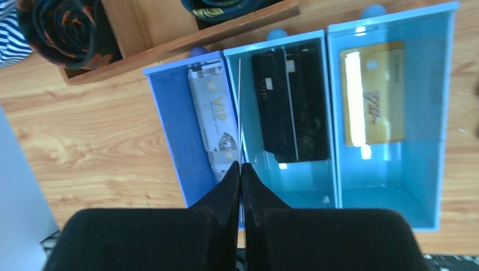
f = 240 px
Measure longest side of the gold VIP card. Give it in inches. Number only. 3.7
i need the depth for the gold VIP card
Give it in inches. Number only. 8.8
